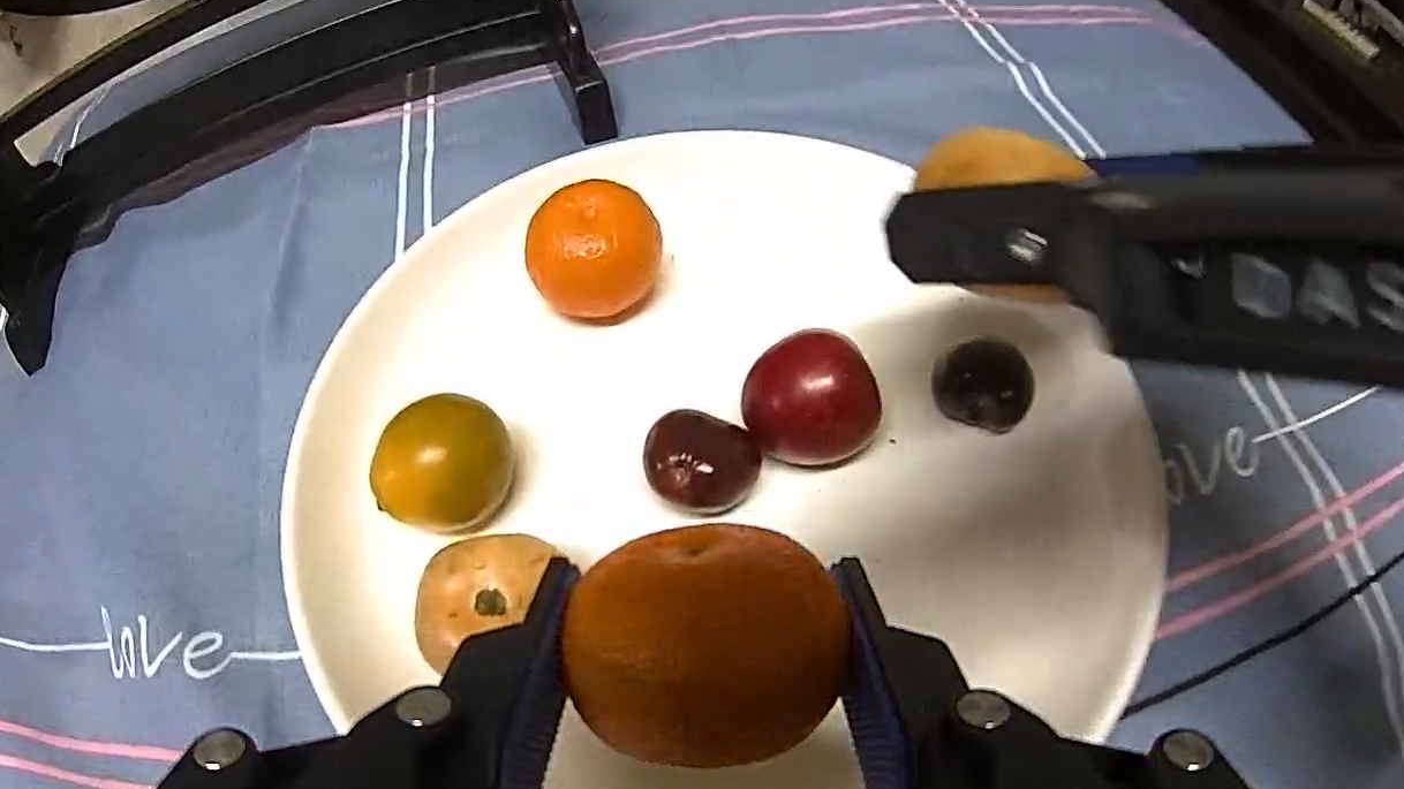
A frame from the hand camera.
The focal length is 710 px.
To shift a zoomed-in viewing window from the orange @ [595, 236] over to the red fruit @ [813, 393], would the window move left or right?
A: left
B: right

B

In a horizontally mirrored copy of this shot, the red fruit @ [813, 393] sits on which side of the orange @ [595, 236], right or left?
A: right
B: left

B

